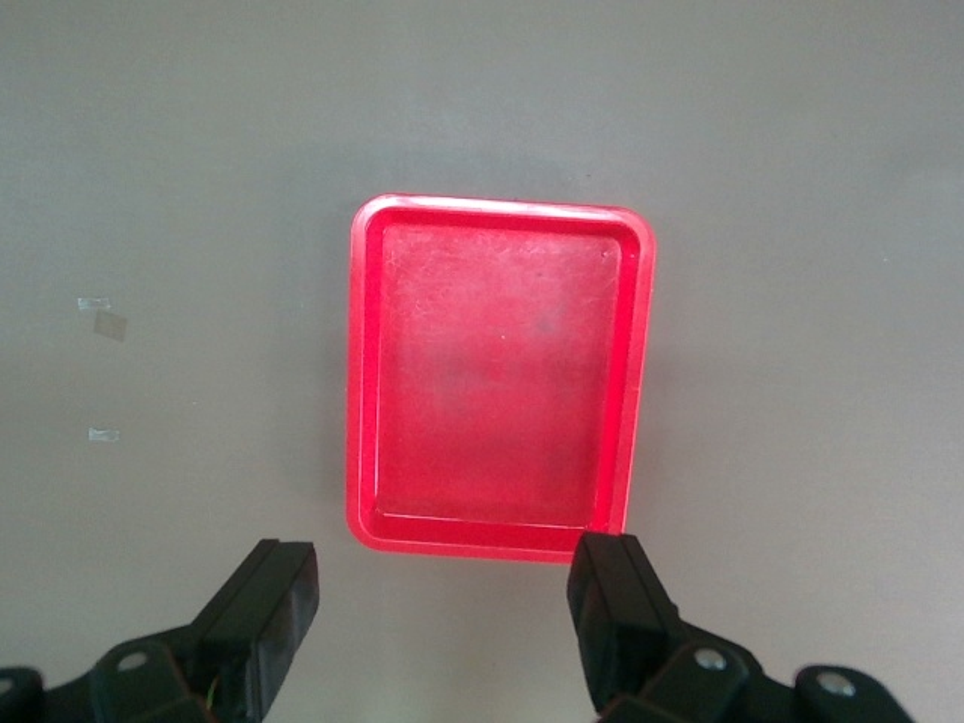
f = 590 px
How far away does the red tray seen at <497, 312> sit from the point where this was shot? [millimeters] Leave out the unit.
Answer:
544
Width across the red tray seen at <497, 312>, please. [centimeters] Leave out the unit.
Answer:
26.3
